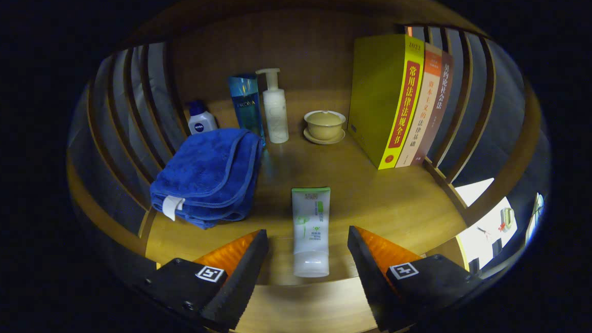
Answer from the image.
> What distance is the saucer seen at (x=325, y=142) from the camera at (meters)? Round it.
0.33
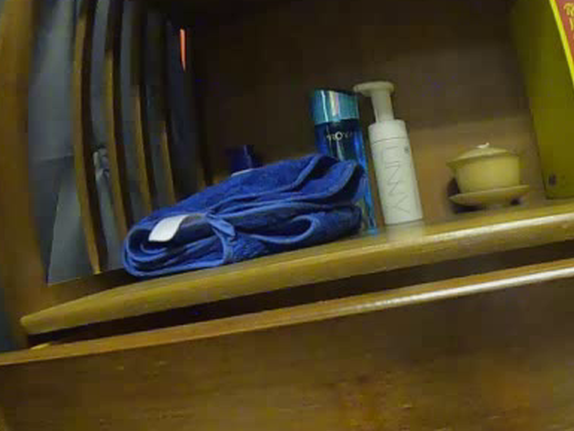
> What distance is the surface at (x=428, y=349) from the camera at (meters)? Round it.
0.14
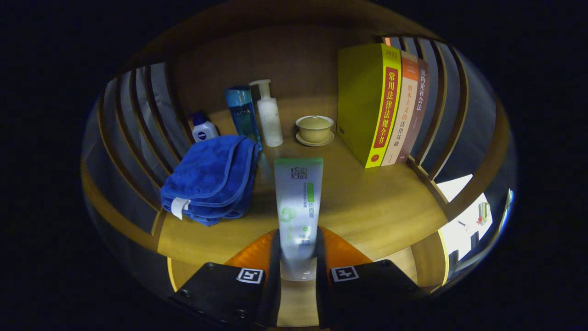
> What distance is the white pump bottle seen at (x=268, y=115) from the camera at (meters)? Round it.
0.30
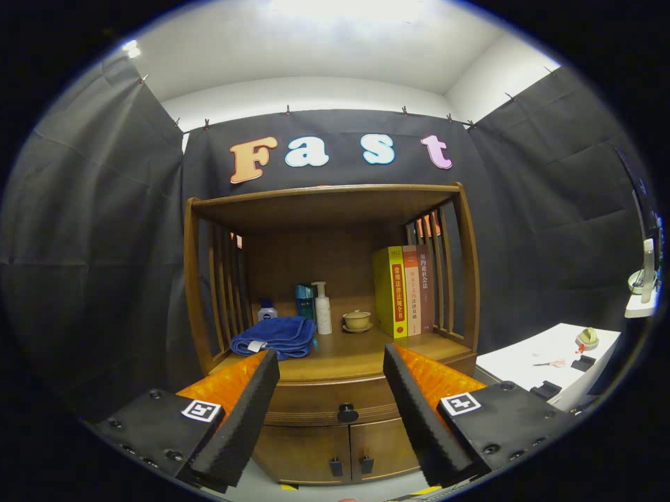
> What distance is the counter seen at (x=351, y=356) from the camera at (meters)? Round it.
0.45
